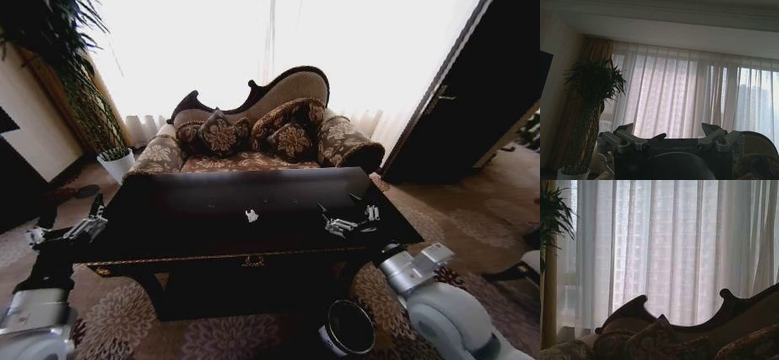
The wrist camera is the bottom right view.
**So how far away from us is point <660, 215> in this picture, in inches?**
approx. 99.3 inches

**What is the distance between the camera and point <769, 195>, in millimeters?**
approx. 2268 millimeters

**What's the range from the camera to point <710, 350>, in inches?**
approx. 62.4 inches

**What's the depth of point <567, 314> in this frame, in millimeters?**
approx. 2779 millimeters

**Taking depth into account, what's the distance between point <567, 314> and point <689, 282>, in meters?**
approx. 1.250 meters

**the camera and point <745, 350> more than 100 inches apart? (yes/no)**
no

